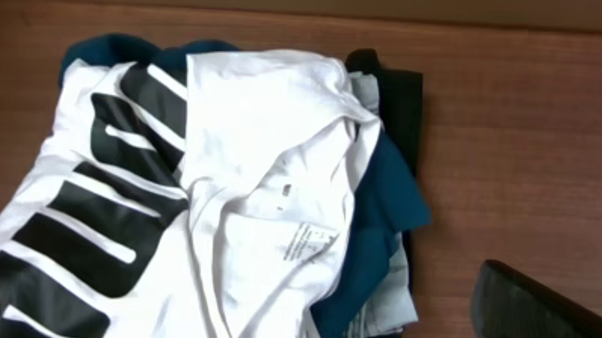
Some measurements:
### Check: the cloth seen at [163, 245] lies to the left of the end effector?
yep

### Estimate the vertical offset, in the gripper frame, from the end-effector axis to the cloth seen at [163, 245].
11.1 centimeters down

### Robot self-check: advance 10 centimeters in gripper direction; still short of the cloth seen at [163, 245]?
yep

